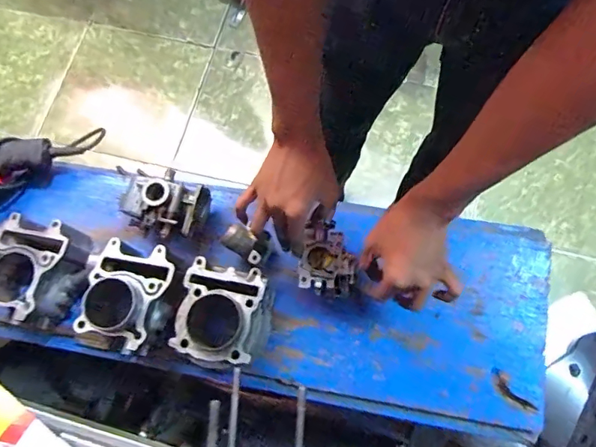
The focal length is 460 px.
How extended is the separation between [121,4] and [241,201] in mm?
1150

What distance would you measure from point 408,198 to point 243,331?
24.8 cm

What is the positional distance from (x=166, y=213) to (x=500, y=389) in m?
0.482

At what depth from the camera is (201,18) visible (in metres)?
1.362

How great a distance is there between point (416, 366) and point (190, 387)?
483 mm

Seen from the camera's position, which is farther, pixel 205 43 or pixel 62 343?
pixel 205 43

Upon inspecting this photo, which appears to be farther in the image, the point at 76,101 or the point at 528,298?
the point at 76,101

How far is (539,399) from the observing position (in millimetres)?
565

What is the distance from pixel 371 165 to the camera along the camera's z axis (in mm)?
1199

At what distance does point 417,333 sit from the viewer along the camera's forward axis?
1.981 feet

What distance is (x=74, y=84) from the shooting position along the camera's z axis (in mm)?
1334

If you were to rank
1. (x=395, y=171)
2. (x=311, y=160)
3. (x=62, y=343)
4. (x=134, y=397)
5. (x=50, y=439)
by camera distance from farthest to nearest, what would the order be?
1. (x=395, y=171)
2. (x=134, y=397)
3. (x=62, y=343)
4. (x=50, y=439)
5. (x=311, y=160)

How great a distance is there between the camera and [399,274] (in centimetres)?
48.9

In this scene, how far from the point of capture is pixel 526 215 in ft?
3.732

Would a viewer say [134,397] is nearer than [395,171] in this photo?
Yes

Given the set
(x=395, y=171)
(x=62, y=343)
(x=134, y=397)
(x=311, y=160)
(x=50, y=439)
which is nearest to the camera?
(x=311, y=160)

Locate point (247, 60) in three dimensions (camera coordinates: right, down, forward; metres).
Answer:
(-0.143, -0.461, 1.311)

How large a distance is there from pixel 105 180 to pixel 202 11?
864 millimetres

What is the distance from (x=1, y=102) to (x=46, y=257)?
0.954 metres

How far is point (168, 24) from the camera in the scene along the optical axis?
1370 millimetres

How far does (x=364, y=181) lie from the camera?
119.2cm

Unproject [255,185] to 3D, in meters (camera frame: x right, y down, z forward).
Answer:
(-0.049, -0.044, 0.535)

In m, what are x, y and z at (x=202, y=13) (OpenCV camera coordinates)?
(-0.282, -0.619, 1.370)
